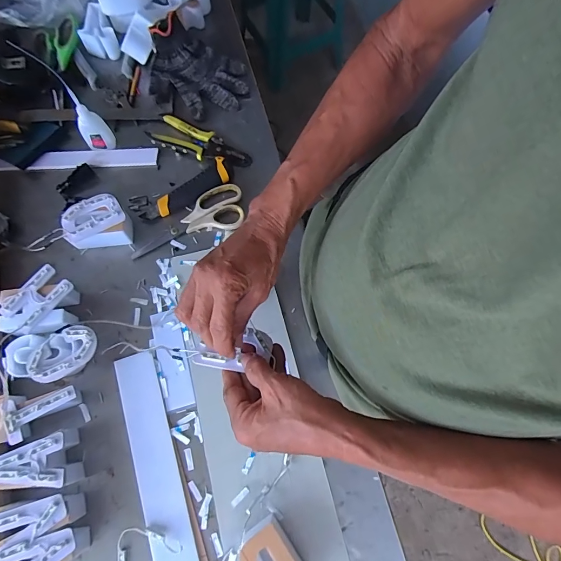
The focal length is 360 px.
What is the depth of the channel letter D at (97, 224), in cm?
53.2
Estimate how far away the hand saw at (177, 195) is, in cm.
56.9
